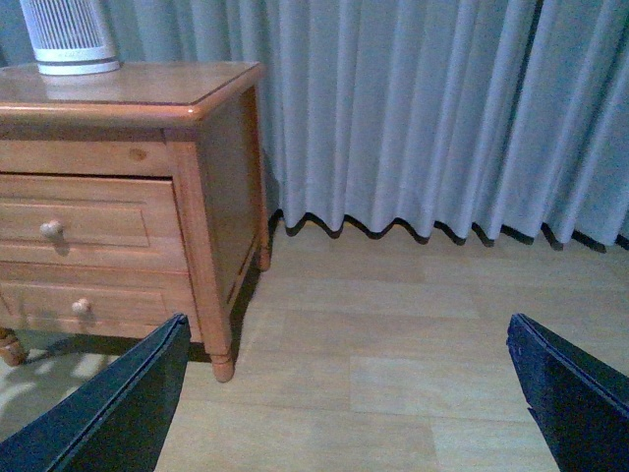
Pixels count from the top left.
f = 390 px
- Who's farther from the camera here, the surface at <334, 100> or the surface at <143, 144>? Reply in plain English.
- The surface at <334, 100>.
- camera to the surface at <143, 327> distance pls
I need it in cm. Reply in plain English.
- I'd estimate 62.6 cm.
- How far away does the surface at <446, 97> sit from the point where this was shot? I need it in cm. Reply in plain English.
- Estimated at 93.6 cm.
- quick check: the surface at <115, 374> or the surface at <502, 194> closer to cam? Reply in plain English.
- It looks like the surface at <115, 374> is nearer.
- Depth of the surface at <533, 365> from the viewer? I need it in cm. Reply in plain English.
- That's 9.0 cm.
